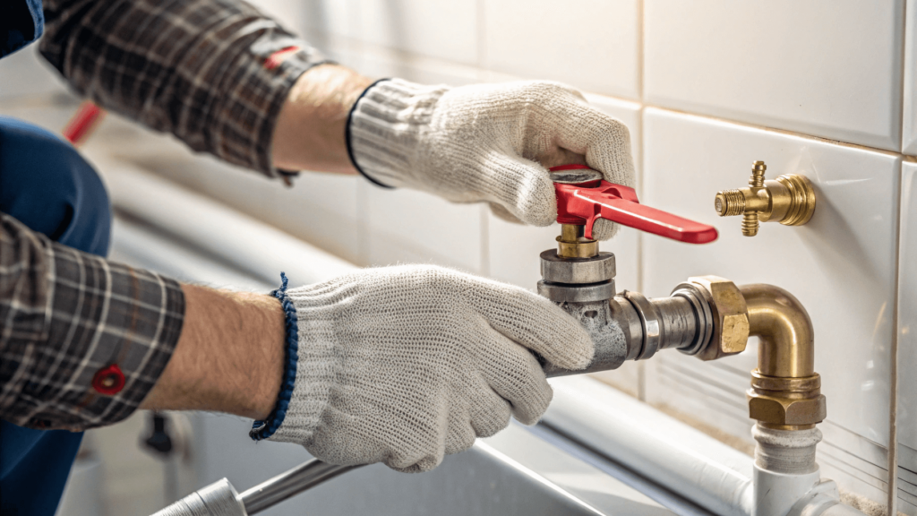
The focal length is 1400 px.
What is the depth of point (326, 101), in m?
0.99
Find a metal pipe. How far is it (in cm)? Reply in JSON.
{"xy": [290, 484], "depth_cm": 91.0}
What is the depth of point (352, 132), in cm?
96.1
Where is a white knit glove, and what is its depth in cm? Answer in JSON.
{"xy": [421, 365], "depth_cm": 76.0}
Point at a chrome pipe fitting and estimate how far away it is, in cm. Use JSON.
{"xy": [626, 312], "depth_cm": 78.5}
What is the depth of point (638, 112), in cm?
94.9
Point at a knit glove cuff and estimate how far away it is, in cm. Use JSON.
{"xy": [310, 368], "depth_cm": 75.5}
